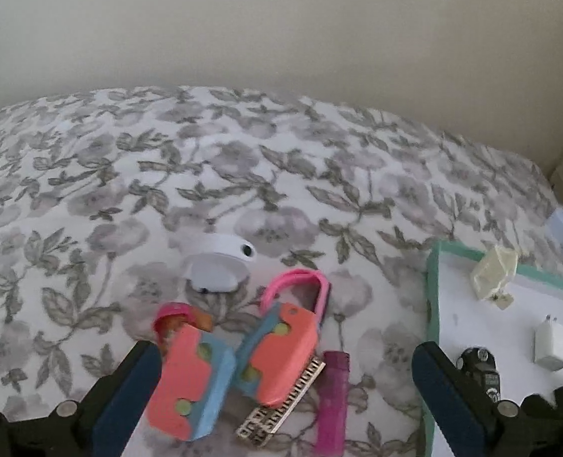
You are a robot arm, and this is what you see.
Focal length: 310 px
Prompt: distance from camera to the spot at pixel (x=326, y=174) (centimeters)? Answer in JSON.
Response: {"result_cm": 35.3}

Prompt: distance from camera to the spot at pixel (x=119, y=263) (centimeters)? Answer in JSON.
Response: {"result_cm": 26.1}

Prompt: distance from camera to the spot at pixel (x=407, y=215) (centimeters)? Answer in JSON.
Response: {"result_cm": 32.5}

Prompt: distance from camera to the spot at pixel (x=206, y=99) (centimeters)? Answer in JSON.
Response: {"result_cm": 46.2}

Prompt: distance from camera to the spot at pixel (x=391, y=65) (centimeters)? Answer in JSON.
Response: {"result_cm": 45.3}

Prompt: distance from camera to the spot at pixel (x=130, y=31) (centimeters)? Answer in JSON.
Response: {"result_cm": 44.9}

